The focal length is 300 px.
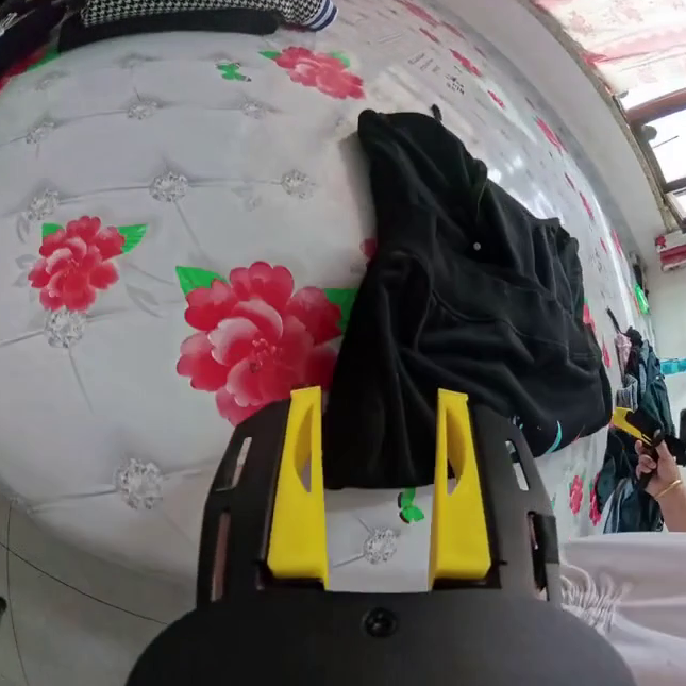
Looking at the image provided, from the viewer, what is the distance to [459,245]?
0.929 feet

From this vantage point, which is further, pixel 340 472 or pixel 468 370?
pixel 468 370

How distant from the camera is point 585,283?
0.574m

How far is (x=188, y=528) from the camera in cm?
14.1

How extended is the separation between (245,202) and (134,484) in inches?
8.01

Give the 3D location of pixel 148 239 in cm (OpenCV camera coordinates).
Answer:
(-13.2, -7.3, 17.9)

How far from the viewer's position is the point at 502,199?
1.055 feet

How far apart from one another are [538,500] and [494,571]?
0.027 metres

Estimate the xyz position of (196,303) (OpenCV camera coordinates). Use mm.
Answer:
(-95, -27, 184)

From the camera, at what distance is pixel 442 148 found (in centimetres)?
29.5

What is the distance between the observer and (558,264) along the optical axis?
37.9cm

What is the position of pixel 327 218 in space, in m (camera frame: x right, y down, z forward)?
(-0.015, -0.105, 0.246)

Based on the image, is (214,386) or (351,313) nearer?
(214,386)

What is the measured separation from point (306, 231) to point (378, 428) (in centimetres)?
15.9

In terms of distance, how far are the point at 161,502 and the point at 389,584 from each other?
0.175m

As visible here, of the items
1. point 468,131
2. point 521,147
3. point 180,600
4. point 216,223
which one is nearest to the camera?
point 180,600

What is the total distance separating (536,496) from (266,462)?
8.0 cm

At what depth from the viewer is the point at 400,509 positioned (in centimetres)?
20.0

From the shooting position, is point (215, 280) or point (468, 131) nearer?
point (215, 280)

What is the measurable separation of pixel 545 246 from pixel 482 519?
17.10 inches

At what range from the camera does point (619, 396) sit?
55.1 cm

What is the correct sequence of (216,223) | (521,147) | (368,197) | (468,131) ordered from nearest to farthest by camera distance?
(216,223)
(368,197)
(468,131)
(521,147)

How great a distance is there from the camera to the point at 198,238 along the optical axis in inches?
7.66
